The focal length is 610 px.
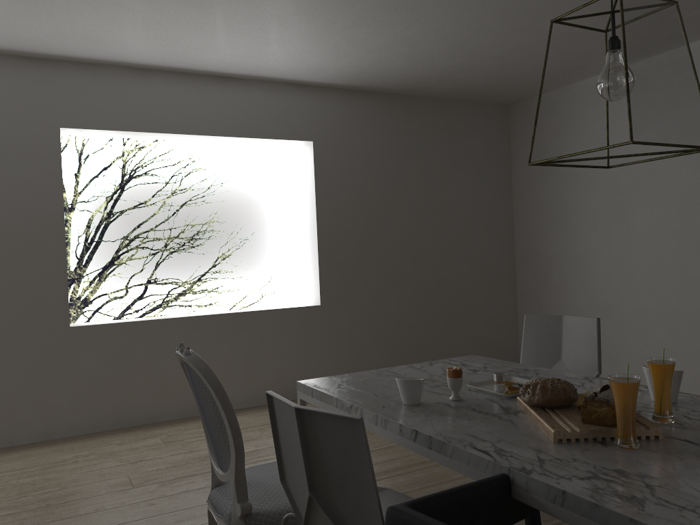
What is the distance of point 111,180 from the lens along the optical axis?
4.34 meters

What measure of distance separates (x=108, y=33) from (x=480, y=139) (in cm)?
323

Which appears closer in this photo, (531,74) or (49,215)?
(49,215)

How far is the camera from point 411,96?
16.7 feet

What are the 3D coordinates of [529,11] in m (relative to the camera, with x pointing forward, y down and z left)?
(3.38, -1.40, -1.00)

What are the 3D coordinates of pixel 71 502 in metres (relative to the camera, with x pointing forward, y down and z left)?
(2.74, 1.08, 1.26)

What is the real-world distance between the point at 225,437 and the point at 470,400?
2.51 feet

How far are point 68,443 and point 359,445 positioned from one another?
10.1ft

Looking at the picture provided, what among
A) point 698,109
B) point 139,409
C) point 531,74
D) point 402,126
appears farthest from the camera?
point 402,126

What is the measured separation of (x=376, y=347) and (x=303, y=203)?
4.37ft

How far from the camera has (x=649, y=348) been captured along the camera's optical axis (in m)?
4.44

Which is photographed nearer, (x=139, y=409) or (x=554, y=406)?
(x=554, y=406)

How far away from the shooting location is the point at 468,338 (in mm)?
5338

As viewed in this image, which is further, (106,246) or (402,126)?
(402,126)

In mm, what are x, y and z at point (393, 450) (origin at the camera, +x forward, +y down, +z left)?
(3261, 1010, -234)

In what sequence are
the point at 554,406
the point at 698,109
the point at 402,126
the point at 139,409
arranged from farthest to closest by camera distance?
the point at 402,126 > the point at 139,409 > the point at 554,406 > the point at 698,109

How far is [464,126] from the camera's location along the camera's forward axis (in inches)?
210

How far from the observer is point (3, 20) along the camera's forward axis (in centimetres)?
318

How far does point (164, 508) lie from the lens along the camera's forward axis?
2617 mm

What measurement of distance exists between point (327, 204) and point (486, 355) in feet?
6.68

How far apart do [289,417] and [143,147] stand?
3583 mm

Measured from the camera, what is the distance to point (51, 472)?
10.4ft

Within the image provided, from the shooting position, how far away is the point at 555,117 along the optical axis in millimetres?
5113
